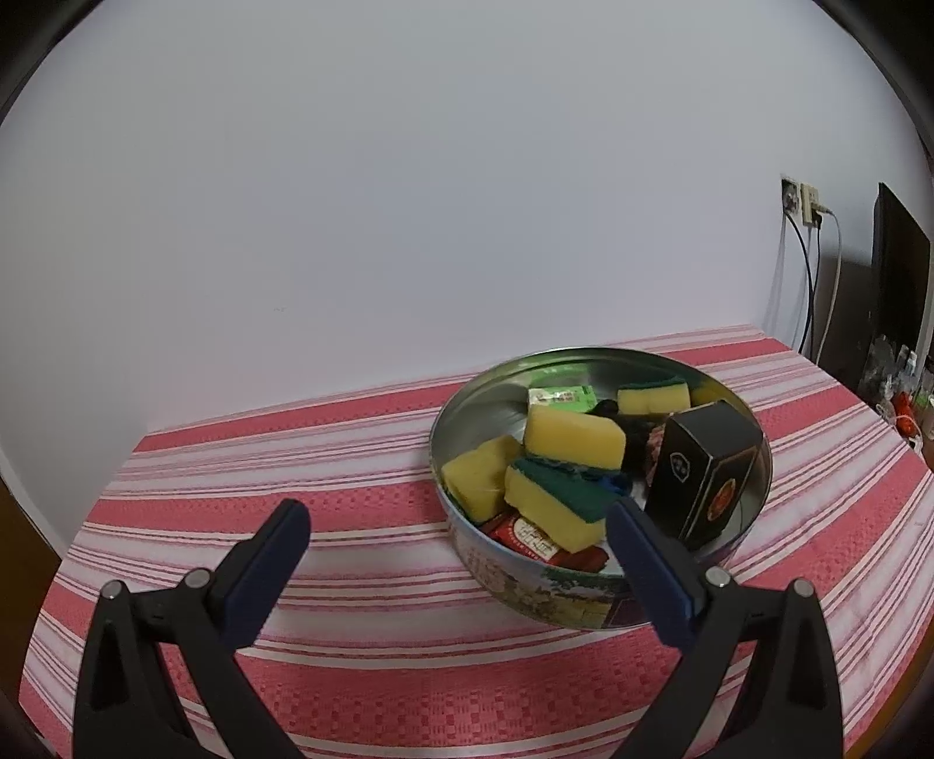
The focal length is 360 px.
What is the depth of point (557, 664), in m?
0.159
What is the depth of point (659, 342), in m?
0.494
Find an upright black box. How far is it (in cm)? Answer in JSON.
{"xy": [703, 472], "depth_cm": 17.0}
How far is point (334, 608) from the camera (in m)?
0.207
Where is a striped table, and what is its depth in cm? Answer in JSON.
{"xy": [350, 671], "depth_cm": 16.5}
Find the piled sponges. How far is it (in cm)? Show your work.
Pixel: (571, 438)
Edge pixels: (520, 513), (552, 407)
Span in the image = sqrt((552 - 520)**2 + (513 - 407)**2) = 111 px
Actual span ~ 7.6 cm
Depth = focal length * actual span / span in the image = 360 * 7.6 / 111 = 24.6 cm
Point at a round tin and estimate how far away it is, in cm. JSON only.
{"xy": [502, 574], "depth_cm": 18.4}
